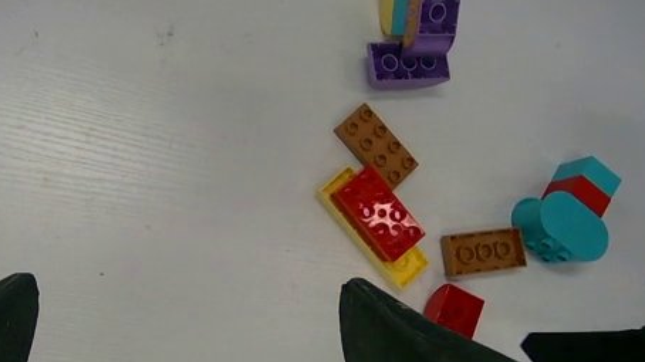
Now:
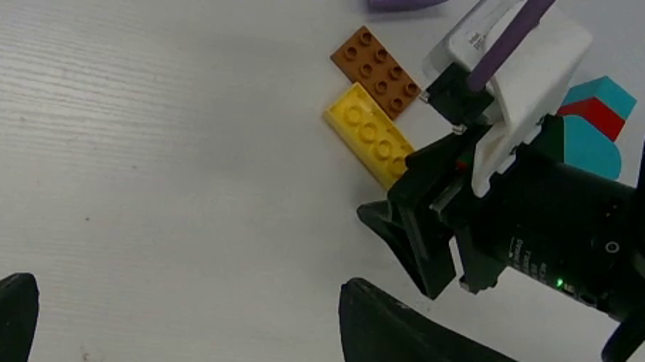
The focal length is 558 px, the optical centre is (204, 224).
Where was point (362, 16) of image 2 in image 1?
[364, 94]
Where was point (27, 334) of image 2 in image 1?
on the gripper
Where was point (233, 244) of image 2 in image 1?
[238, 303]
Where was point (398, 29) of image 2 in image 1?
[397, 107]
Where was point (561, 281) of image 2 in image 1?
moved
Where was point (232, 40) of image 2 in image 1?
[242, 113]
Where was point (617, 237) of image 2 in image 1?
moved
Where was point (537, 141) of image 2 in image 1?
moved
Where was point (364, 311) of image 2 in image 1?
on the gripper
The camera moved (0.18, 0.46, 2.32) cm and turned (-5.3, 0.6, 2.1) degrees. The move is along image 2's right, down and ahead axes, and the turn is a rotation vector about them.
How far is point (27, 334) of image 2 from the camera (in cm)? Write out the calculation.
Match in image 1: it moves with the camera, so can't triangulate
Estimated depth ≈ 14.3 cm
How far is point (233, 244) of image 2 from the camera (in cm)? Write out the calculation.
Match in image 1: (238, 303)
Lens distortion: small
With the camera's turn undone = (238, 303) rotated by (5.3, -0.6, -2.1) degrees = (234, 250)
Shift in y = 250 - 244 = 6 px, too small to triangulate
Estimated depth ≈ 37.1 cm
